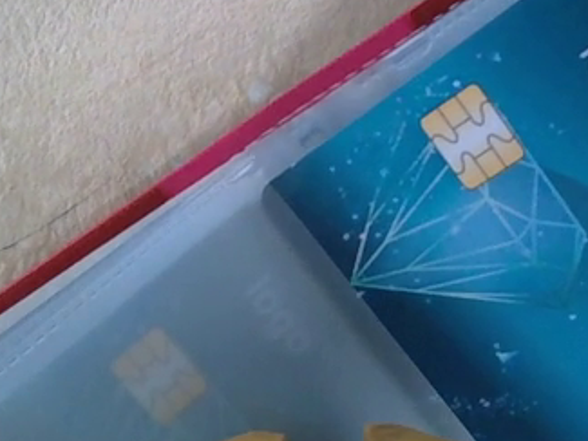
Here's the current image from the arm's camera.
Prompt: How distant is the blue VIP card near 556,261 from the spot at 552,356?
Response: 1.3 centimetres

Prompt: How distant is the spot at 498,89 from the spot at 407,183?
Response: 1.6 centimetres

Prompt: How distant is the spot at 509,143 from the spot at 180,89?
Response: 4.7 centimetres

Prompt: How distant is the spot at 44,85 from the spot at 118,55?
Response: 1.1 centimetres

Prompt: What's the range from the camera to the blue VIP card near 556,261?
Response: 8.7 centimetres

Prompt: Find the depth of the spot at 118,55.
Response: 10.1 centimetres

